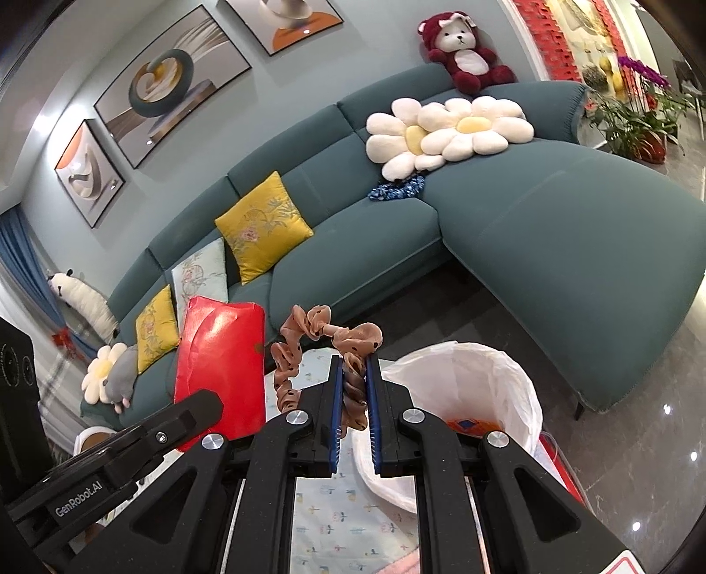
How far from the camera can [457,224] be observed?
0.770 metres

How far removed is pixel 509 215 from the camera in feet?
2.007

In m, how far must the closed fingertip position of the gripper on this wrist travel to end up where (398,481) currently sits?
0.290

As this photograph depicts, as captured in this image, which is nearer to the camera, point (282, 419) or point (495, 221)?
point (282, 419)

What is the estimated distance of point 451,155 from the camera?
1003 mm

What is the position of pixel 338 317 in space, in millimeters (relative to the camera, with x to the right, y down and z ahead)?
(-58, 74, 981)

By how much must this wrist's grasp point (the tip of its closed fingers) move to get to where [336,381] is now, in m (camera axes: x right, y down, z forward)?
(-0.008, -0.005, -0.029)

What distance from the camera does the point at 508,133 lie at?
84.7cm

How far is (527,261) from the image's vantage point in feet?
1.649

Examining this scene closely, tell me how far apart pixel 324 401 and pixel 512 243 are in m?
0.624

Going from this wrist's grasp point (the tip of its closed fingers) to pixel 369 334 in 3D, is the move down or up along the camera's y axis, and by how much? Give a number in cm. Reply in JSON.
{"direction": "up", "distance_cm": 1.9}

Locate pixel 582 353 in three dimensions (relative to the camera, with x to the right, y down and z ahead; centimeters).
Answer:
(39.9, 9.9, 35.0)

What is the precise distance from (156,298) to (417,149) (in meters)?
1.695

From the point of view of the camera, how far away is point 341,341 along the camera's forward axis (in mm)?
128

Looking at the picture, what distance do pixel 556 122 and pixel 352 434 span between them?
135.0cm

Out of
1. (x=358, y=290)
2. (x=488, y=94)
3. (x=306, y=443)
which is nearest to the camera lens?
(x=306, y=443)

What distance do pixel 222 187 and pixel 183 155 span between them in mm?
372

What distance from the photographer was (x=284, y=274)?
3.563 ft

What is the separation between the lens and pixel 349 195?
50.58 inches

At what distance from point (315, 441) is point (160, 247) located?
1819mm

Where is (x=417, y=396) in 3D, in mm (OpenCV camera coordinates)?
(111, 177, 456)

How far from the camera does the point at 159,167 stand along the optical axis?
1.229 meters

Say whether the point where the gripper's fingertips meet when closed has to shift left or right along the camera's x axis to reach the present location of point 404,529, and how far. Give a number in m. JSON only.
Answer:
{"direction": "right", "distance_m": 0.069}

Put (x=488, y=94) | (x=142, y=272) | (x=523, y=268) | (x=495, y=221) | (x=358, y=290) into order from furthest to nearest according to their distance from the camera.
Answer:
(x=142, y=272)
(x=488, y=94)
(x=358, y=290)
(x=495, y=221)
(x=523, y=268)

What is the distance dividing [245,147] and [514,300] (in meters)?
1.511

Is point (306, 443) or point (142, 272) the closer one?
point (306, 443)

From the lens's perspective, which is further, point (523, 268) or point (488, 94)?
point (488, 94)
